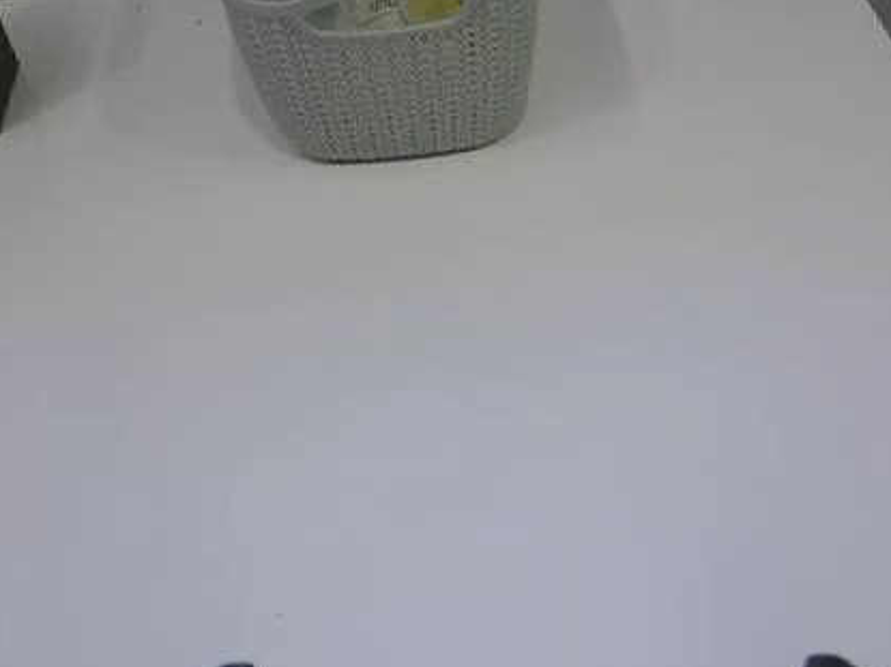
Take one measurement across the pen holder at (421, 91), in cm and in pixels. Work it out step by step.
Real span ≈ 13.1 cm
Opposite edges: (254, 78), (529, 78)
Span in the image = 529 - 254 = 275 px
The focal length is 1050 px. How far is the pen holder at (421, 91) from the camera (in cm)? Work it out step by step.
Distance from the camera = focal length × real span / span in the image = 1050 × 13.1 / 275 = 50.0 cm
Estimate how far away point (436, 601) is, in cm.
37.1
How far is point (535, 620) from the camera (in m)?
0.365
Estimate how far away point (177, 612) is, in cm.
37.1
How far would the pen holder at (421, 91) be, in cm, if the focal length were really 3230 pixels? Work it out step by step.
Distance from the camera = focal length × real span / span in the image = 3230 × 13.1 / 275 = 153.9 cm
